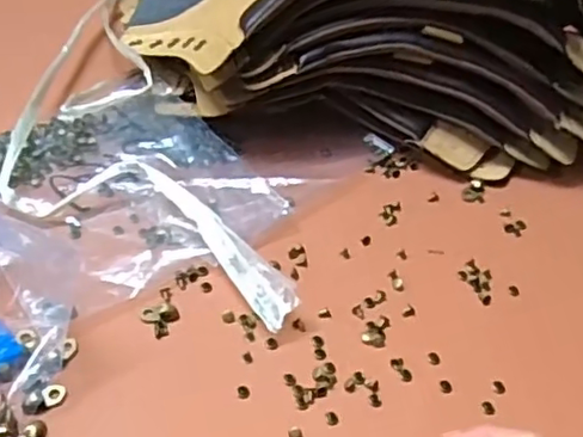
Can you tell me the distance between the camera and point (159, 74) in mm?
465

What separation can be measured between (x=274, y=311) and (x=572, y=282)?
0.16 metres

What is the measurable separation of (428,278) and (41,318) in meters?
0.19

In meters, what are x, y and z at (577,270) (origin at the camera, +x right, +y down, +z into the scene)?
(0.150, 0.027, 0.390)

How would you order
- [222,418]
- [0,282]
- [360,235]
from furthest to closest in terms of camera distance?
[360,235] → [0,282] → [222,418]

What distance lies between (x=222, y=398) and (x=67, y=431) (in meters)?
0.07

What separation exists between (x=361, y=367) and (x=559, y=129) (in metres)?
0.19

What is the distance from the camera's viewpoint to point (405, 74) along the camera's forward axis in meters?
0.42

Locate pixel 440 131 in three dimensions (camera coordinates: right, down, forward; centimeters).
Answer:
(8.8, -5.1, 43.3)

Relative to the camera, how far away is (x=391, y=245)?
38.9 centimetres

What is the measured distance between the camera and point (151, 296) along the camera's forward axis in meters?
0.35

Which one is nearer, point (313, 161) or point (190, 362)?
point (190, 362)

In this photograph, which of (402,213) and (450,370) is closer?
(450,370)

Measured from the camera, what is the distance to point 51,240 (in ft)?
1.21

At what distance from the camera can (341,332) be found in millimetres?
345

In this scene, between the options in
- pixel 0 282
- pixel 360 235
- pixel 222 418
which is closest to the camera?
pixel 222 418

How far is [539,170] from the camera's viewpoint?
44.0 cm

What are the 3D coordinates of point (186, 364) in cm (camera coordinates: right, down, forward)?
(-4.7, 6.6, 32.7)

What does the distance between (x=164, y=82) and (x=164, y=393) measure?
21.8 centimetres

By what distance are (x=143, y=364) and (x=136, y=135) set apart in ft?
0.53

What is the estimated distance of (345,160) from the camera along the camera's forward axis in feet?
1.43

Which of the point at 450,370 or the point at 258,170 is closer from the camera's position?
the point at 450,370

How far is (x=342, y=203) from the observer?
1.339 ft
